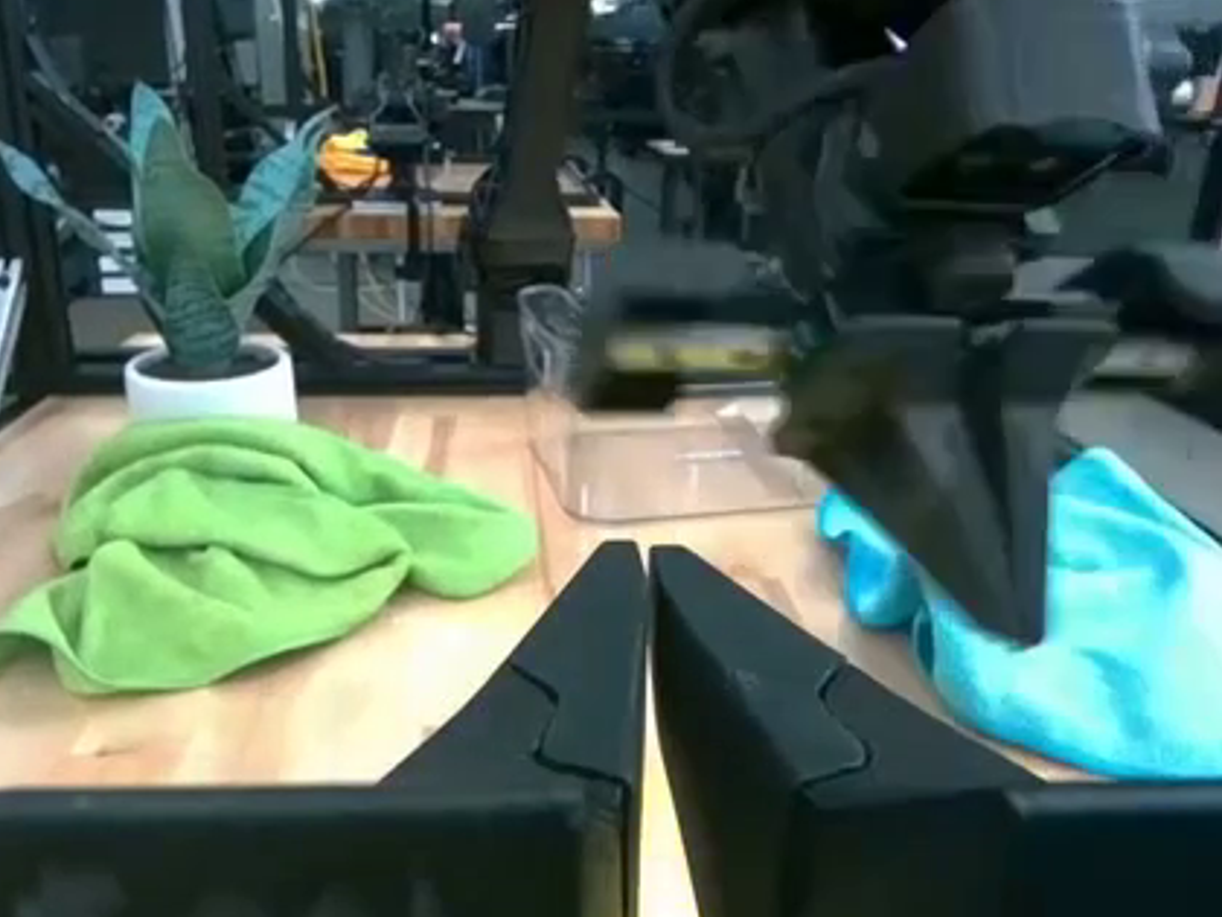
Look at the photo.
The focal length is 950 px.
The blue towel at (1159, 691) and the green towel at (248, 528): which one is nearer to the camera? the blue towel
